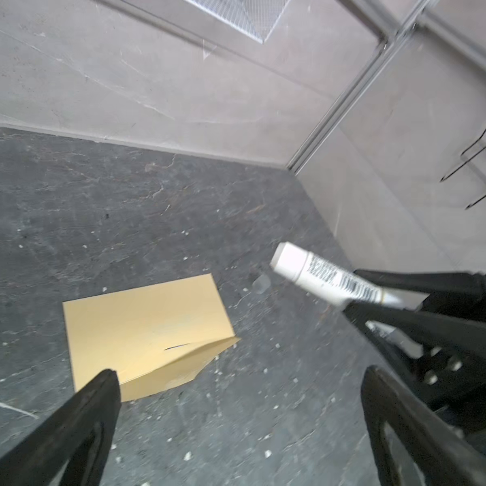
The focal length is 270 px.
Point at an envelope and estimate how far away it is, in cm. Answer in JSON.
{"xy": [144, 329], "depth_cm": 37.2}
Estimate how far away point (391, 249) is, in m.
0.726
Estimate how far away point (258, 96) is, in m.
0.655
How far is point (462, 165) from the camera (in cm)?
60.3
